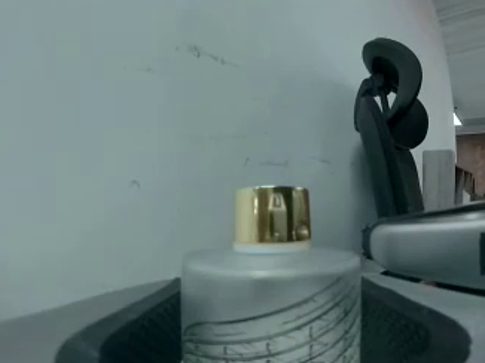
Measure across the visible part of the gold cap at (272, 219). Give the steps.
Actual size: about 1.9 cm
Edge pixels: (272, 186), (272, 243)
Size in pixels = 243 - 186 = 57 px
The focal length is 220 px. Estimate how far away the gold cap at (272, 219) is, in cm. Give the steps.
Depth = focal length * actual size / size in pixels = 220 * 1.9 / 57 = 7.3 cm
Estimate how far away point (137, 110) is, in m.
0.238
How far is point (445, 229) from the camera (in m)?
0.090
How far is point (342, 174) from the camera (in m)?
0.454
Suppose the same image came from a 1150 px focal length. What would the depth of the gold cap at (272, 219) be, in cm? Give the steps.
Depth = focal length * actual size / size in pixels = 1150 * 1.9 / 57 = 38.3 cm
